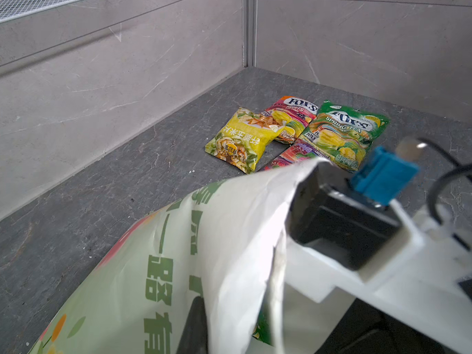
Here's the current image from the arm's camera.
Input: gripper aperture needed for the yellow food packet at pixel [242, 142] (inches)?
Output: ~4.0 inches
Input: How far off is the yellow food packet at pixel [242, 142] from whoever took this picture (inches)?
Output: ~18.9 inches
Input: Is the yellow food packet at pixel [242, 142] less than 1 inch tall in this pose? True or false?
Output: false
